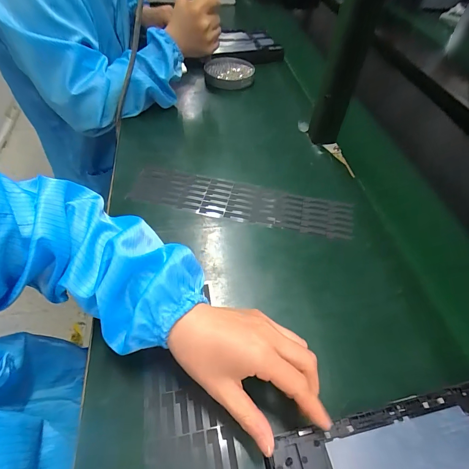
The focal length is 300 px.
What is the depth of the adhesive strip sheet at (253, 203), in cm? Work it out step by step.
Opposite edges: (134, 183), (352, 222)
Real size ≈ 33.8 cm
Size in pixels = sqrt((352 - 134)^2 + (222 - 183)^2) = 221 px
Depth = focal length * real size / size in pixels = 300 * 33.8 / 221 = 45.9 cm
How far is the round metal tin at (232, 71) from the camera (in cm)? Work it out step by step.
Opposite edges: (203, 71), (254, 76)
Real size ≈ 12.2 cm
Size in pixels = sqrt((254 - 203)^2 + (76 - 71)^2) = 51 px
Depth = focal length * real size / size in pixels = 300 * 12.2 / 51 = 71.8 cm
